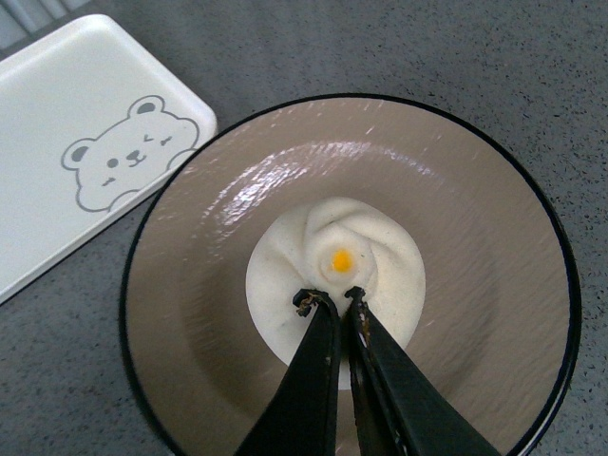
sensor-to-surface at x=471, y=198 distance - 20 cm.
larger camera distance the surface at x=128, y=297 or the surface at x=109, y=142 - The surface at x=109, y=142.
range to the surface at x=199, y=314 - 20 cm.
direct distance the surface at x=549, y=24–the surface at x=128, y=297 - 37 cm.
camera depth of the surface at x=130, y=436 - 21 cm.
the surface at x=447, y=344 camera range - 17 cm.
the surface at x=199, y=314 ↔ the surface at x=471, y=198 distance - 15 cm.
